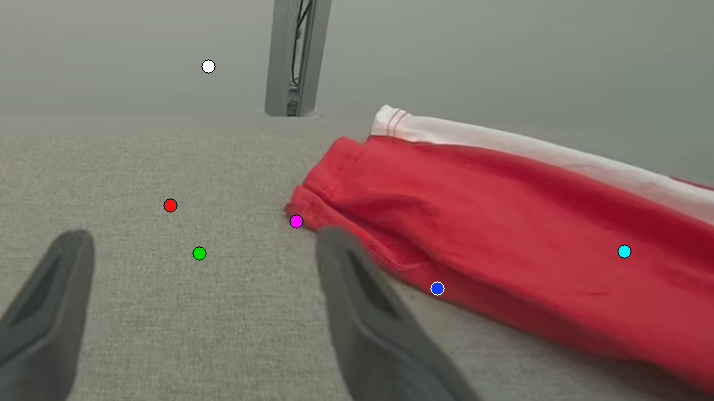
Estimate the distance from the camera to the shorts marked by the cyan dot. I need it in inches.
12.0 inches.
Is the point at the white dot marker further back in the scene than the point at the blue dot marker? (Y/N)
Y.
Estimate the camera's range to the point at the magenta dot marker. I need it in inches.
12.0 inches.
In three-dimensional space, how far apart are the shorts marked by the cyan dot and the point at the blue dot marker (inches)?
3.8 inches.
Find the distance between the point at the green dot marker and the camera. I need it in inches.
10.6 inches.
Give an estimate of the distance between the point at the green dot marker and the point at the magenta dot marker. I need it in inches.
2.3 inches.
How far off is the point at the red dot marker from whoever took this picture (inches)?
11.9 inches.
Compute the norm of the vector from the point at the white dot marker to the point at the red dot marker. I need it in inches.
16.9 inches.
